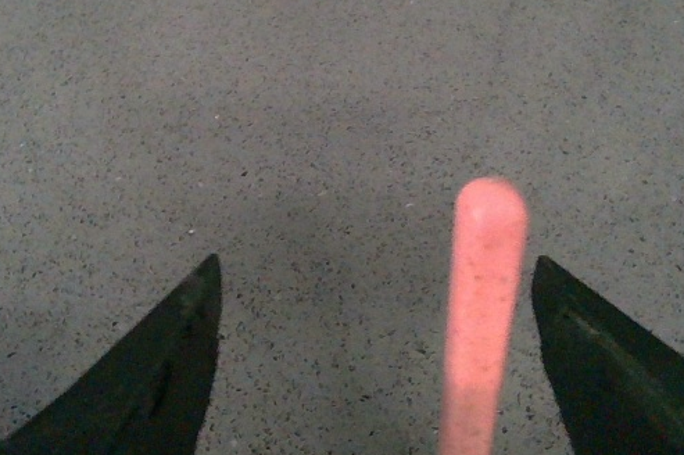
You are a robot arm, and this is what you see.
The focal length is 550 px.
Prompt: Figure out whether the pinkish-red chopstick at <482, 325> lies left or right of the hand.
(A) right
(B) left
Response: A

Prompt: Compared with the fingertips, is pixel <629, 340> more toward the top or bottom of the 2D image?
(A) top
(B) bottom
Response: B

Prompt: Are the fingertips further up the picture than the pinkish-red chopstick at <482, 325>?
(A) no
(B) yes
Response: B

